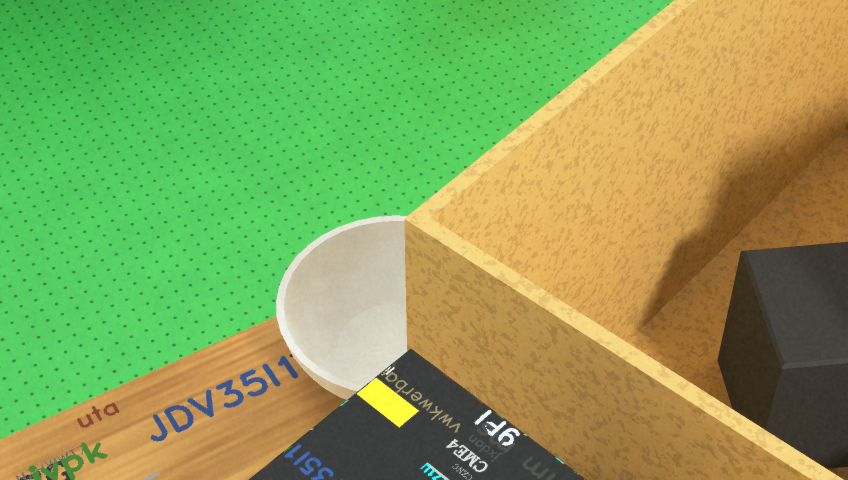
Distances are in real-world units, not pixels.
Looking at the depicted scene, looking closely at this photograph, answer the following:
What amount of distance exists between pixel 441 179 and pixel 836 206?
1060 millimetres

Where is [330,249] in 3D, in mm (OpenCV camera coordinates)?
(-38, 4, 625)

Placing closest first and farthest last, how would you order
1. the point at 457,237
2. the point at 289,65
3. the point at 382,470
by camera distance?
1. the point at 382,470
2. the point at 457,237
3. the point at 289,65

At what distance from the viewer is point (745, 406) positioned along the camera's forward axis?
1.902ft

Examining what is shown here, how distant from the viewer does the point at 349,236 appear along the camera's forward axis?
627mm

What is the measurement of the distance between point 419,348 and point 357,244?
15.9cm

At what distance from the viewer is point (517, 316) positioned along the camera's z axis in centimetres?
42.8

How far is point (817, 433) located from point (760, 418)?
2.2cm

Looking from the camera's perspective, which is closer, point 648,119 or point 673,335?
point 648,119

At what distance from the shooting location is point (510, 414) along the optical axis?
0.462 m

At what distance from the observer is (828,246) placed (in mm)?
568

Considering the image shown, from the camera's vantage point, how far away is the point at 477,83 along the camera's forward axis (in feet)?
6.010

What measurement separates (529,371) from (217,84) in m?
1.438

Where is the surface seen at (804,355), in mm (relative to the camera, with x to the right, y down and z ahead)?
(132, 40, 532)

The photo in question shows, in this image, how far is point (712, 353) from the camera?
0.619 meters

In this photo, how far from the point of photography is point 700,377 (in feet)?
2.004

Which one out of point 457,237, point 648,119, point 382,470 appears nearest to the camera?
point 382,470

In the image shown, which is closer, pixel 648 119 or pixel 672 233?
pixel 648 119

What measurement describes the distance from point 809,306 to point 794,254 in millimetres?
25

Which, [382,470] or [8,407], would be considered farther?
[8,407]

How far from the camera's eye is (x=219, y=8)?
1932 millimetres

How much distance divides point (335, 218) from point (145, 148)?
0.249m

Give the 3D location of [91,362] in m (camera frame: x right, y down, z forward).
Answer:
(-0.334, 0.123, 1.545)
